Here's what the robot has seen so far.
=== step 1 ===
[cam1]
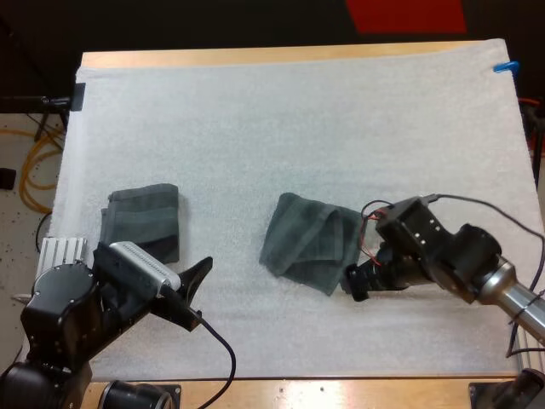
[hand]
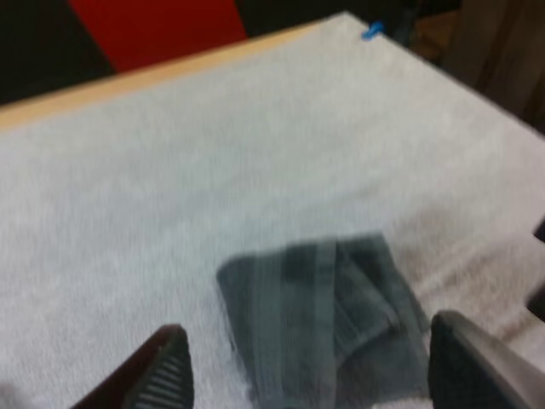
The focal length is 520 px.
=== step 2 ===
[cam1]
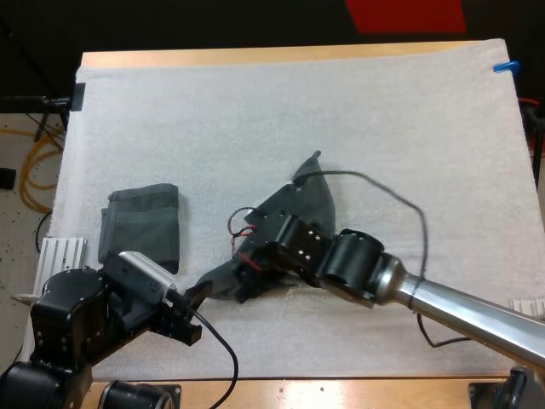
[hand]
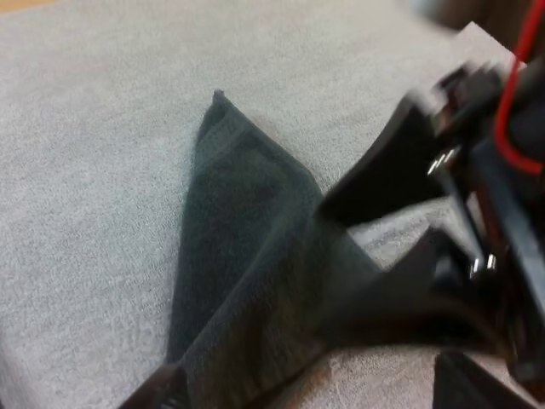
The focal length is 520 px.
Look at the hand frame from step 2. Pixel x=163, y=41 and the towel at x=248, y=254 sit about 26.1 centimetres from each other.
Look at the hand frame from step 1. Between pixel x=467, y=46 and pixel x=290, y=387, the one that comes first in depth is pixel x=290, y=387.
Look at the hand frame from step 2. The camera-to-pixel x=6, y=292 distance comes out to 34.9 centimetres.
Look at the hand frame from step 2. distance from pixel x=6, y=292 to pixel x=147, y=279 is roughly 9.1 centimetres
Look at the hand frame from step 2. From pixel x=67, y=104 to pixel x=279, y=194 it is 20.4 centimetres.
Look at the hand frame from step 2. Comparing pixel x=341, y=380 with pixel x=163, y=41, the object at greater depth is pixel x=163, y=41.
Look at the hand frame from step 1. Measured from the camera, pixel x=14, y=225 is 42.9 centimetres away.
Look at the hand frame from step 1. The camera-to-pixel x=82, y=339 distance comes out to 39.5 centimetres.
